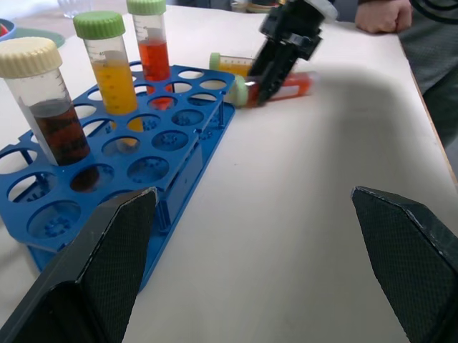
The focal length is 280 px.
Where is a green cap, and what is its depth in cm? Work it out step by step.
Location: (97, 24)
Endpoints: (75, 27), (123, 22)
Size in pixels = sqrt((123 - 75)^2 + (27 - 22)^2) = 48 px
Actual size: about 3.4 cm
Depth = focal length * actual size / size in pixels = 280 * 3.4 / 48 = 19.8 cm
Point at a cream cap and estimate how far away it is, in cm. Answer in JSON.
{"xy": [27, 56], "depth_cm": 14.8}
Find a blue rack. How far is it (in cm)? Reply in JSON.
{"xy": [169, 156], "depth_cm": 19.8}
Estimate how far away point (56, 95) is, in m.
0.17
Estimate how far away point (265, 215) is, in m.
0.22
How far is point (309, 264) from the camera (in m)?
0.18
